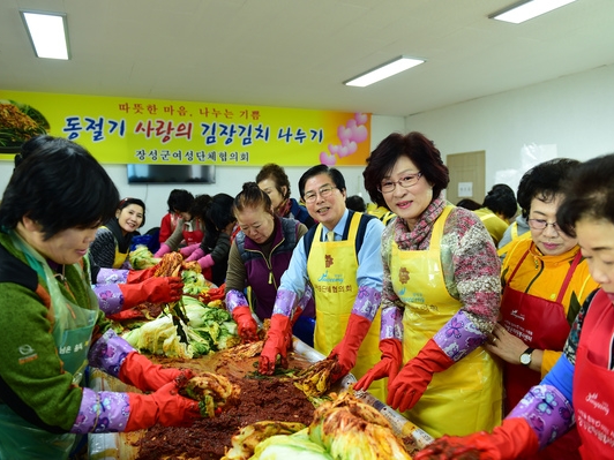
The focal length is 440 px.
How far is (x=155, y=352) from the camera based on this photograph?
270cm

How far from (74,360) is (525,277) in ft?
6.24

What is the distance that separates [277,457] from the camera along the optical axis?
1339 mm

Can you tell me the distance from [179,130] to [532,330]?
26.6 feet

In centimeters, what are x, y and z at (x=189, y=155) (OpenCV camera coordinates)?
(-239, -153, 901)

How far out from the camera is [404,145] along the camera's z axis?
80.2 inches

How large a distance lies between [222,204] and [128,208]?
3.30 feet

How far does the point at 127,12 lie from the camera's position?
4504 mm

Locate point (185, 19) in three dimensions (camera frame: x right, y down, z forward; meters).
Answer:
(-1.30, -2.25, 4.71)

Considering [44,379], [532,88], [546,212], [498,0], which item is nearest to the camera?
[44,379]

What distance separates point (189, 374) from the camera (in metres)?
1.65

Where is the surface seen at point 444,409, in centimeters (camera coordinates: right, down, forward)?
(63, 82, 201)

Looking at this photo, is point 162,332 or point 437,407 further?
point 162,332

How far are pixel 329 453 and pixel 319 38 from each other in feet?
16.4

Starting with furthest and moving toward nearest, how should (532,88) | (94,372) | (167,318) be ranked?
(532,88) > (167,318) > (94,372)

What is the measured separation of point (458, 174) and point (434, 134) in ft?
3.82

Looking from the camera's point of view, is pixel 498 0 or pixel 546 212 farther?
pixel 498 0

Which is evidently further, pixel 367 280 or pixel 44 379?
pixel 367 280

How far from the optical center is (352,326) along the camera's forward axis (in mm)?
2402

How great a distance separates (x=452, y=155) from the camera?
9452 millimetres

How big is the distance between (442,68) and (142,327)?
19.0 feet

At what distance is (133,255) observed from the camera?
5.73m

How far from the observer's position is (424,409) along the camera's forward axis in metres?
2.07
